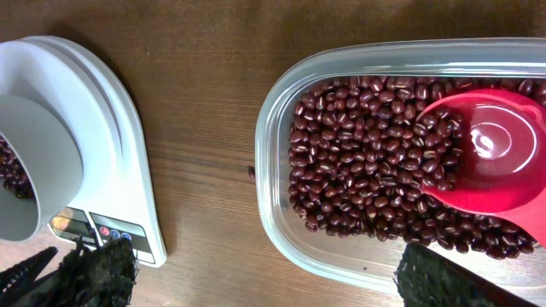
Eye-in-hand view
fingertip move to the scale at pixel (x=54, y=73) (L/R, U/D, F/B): left by 16.2 centimetres, up by 4.0 centimetres, forward by 13.7 centimetres
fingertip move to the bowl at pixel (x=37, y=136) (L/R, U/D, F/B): left by 16.1 centimetres, up by 0.3 centimetres, forward by 10.3 centimetres
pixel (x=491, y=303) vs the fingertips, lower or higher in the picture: lower
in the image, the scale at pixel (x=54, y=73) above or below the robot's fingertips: above
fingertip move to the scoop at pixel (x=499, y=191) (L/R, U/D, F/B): right by 10.7 centimetres, up by 0.1 centimetres, forward by 3.9 centimetres
